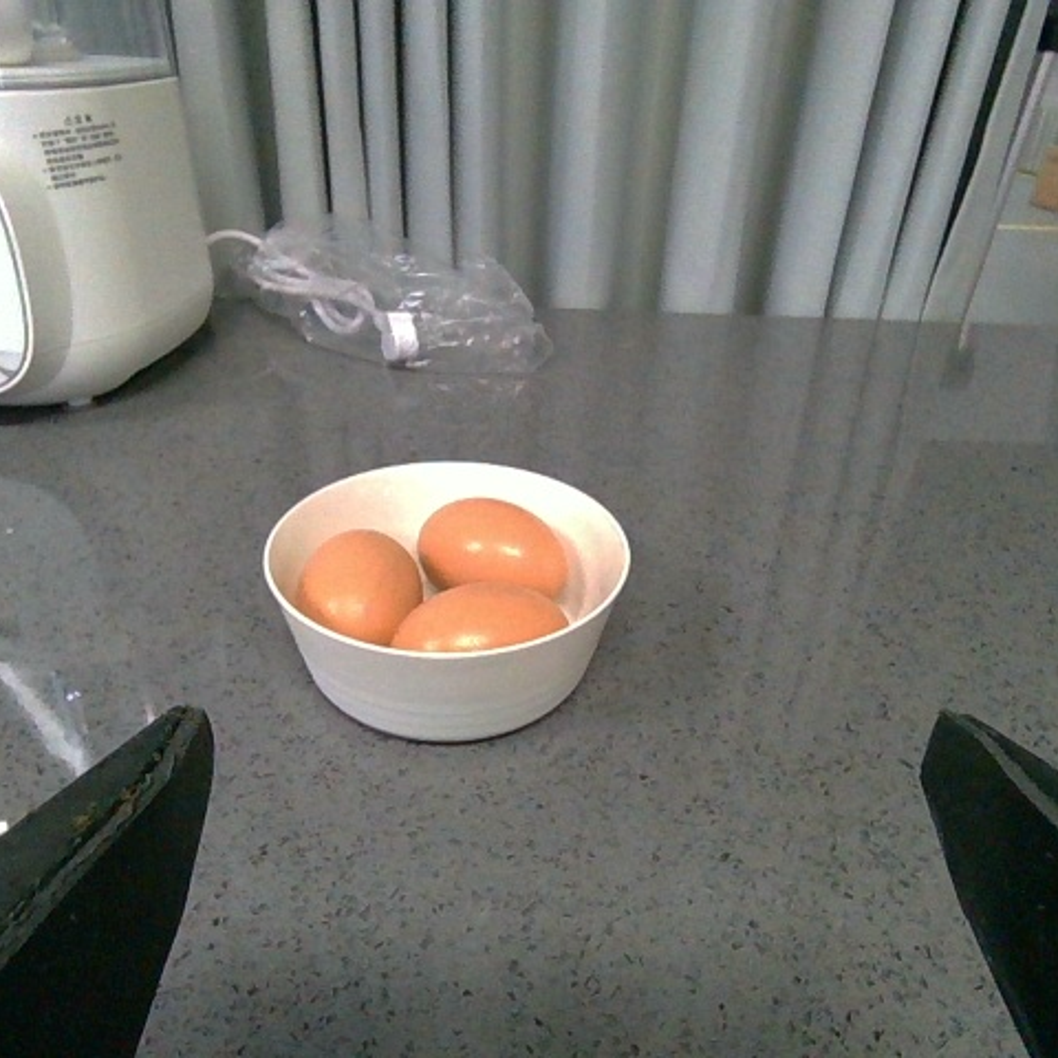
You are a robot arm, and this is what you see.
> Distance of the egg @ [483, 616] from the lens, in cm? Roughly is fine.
26
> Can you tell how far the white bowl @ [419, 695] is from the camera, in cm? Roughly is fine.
25
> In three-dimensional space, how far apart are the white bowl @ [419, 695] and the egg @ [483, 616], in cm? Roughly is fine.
3
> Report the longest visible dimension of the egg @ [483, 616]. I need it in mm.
48
